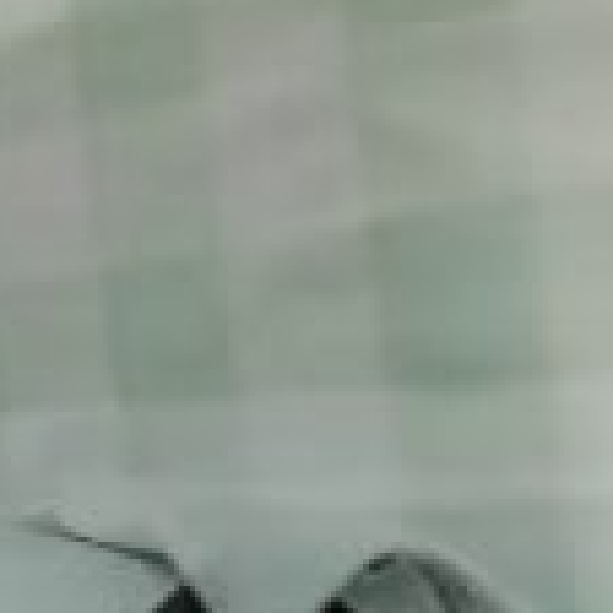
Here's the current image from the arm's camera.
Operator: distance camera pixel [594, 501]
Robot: I'd estimate 27.1 centimetres.
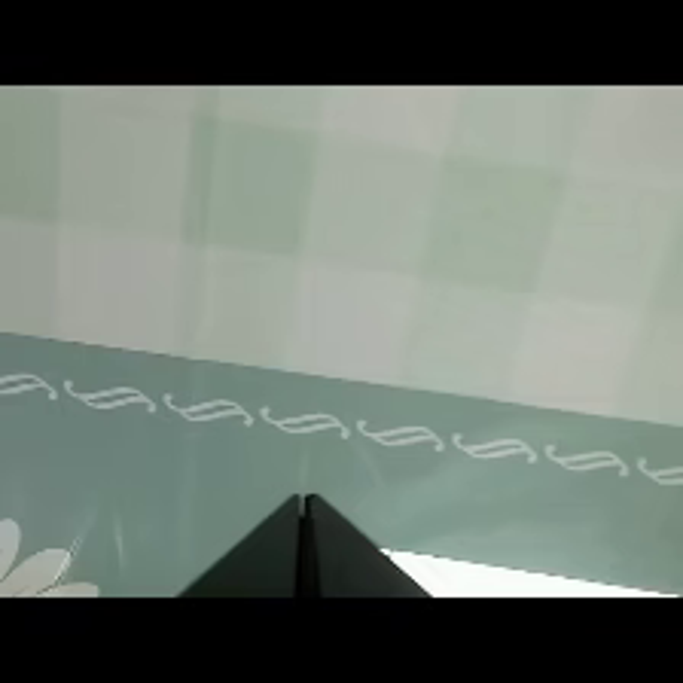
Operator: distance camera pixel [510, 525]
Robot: I'd estimate 29.4 centimetres.
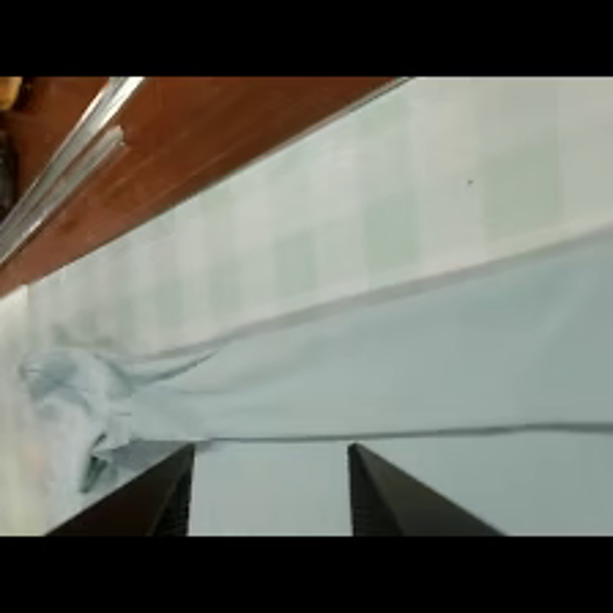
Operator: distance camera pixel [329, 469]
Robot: I'd estimate 41.2 centimetres.
